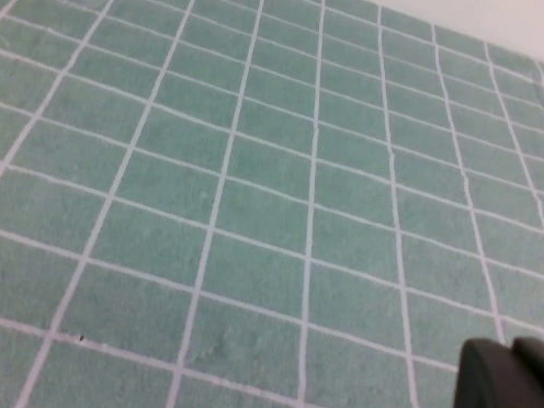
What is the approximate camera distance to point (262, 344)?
27.0 cm

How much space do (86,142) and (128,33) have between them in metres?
0.114

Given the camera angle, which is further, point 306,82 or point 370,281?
point 306,82

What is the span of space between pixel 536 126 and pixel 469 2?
0.134m

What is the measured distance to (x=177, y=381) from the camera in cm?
24.4

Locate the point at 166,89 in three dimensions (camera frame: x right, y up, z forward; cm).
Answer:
(-6.1, 6.6, 37.6)

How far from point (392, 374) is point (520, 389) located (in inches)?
7.66

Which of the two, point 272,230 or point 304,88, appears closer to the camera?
point 272,230

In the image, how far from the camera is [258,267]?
300mm

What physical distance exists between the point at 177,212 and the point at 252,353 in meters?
0.079

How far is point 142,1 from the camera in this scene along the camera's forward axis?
0.439 m

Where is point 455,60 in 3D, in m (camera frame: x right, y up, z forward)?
(0.146, 0.114, 0.539)

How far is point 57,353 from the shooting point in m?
0.234

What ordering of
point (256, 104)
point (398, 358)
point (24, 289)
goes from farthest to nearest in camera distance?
point (256, 104) > point (398, 358) > point (24, 289)

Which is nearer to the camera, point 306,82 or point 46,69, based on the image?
point 46,69

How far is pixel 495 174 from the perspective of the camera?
433mm

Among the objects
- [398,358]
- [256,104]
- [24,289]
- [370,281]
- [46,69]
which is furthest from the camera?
[256,104]

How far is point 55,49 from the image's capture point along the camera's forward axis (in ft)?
1.199

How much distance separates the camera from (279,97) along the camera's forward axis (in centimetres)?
41.3

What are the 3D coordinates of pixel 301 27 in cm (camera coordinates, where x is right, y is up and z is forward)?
(2.1, 13.1, 49.3)

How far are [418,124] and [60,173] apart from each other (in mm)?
247

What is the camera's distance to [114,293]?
26.1 cm

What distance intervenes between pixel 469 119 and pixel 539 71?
0.476 feet
